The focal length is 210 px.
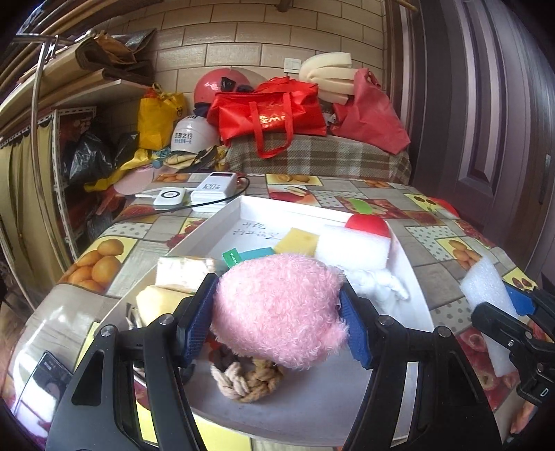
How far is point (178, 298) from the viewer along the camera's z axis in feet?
0.42

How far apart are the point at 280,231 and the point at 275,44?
1.02 meters

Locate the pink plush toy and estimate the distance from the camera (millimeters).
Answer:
[281, 309], 88 millimeters

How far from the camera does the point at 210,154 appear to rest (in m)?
0.77

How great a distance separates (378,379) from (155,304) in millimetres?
135

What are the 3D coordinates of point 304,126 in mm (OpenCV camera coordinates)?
(103, -352, 682)

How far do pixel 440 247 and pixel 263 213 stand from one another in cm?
34.7

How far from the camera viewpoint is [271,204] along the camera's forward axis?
332 mm

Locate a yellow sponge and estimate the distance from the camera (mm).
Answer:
[297, 241], 255 mm

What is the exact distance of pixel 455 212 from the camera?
2.172 feet

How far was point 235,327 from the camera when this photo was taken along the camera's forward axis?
0.09 m

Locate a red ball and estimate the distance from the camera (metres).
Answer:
(368, 224), 0.259 metres

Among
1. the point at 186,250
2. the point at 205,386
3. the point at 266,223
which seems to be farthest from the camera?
the point at 266,223

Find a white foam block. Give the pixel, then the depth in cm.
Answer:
(352, 248), 23.7 cm

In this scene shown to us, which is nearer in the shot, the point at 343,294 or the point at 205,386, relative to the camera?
the point at 343,294

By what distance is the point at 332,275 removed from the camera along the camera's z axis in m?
0.10

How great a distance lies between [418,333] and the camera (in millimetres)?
65

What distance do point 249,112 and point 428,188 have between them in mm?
830

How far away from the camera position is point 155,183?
0.50 meters

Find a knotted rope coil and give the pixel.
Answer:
(248, 380)

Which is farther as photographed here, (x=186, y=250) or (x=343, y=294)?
(x=186, y=250)

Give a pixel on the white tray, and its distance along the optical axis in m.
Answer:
[405,270], 0.205 m

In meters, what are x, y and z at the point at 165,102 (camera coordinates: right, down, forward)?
(-0.445, -0.508, 0.677)
